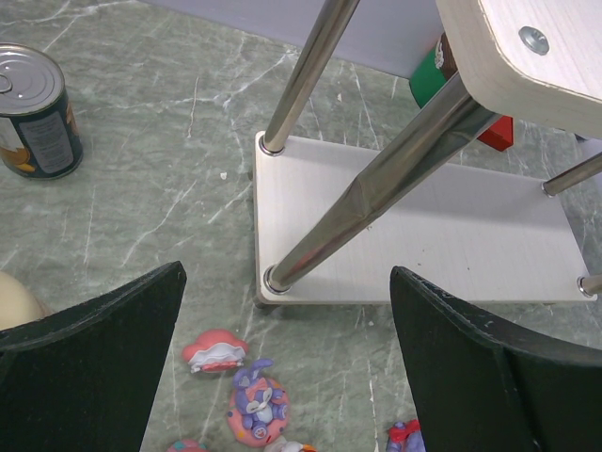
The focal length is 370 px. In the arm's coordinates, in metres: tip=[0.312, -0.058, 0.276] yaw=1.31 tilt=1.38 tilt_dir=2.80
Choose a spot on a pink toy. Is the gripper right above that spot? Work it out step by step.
Pink toy: at (216, 352)
Spot straight below the gripper: (208, 349)
Offset right in the picture ≈ 0.008 m
Offset up in the picture ≈ -0.001 m
Picture right, in the arm's axes = (cos(yaw), sin(yaw)) = (cos(1.31), sin(1.31)) = (0.258, 0.966)
Picture up, in the arm's axes = (-sin(yaw), cos(yaw)) = (-0.966, 0.258)
Move = offset right · picture right + offset up · picture up = 0.008 · (0.258, 0.966) + (-0.001) · (-0.966, 0.258) = (0.003, 0.007) m
New position = tip + move = (0.312, -0.058) + (0.003, 0.007) = (0.315, -0.051) m
Distance to move = √(0.003² + 0.007²) = 0.008 m
Lined up (within 0.02 m)? 0.008 < 0.02, so yes
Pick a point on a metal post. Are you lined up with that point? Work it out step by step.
Metal post: at (333, 19)
Spot straight below the gripper: (208, 349)
Offset right in the picture ≈ 0.038 m
Offset up in the picture ≈ 0.214 m
Picture right, in the arm's axes = (cos(yaw), sin(yaw)) = (cos(1.31), sin(1.31)) = (0.258, 0.966)
Picture up, in the arm's axes = (-sin(yaw), cos(yaw)) = (-0.966, 0.258)
Move = offset right · picture right + offset up · picture up = 0.038 · (0.258, 0.966) + 0.214 · (-0.966, 0.258) = (-0.197, 0.092) m
New position = tip + move = (0.312, -0.058) + (-0.197, 0.092) = (0.115, 0.034) m
Distance to move = √((-0.197)² + 0.092²) = 0.217 m
Lined up (within 0.02 m)? 0.217 ≥ 0.02, so no
